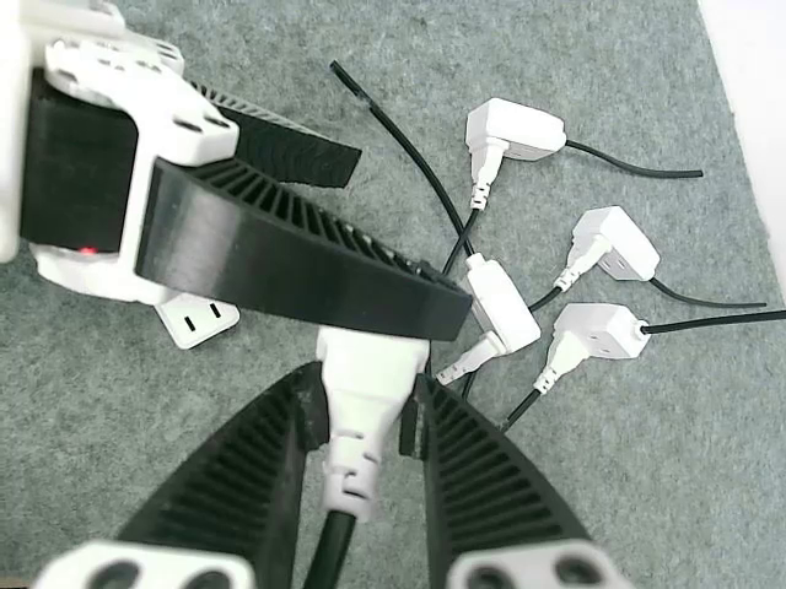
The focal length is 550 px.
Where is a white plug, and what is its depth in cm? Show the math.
Pixel: (365, 374)
Opposite edges: (349, 514), (374, 336)
Apparent span = √((374 − 349)² + (514 − 336)²) = 180 px
Real span ≈ 3.8 cm
Distance = focal length × real span ÷ apparent span = 550 × 3.8 ÷ 180 = 11.6 cm
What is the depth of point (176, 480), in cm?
8.9
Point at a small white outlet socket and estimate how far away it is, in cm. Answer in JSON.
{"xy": [197, 322], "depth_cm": 24.6}
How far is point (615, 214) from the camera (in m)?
0.331
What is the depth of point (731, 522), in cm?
39.4
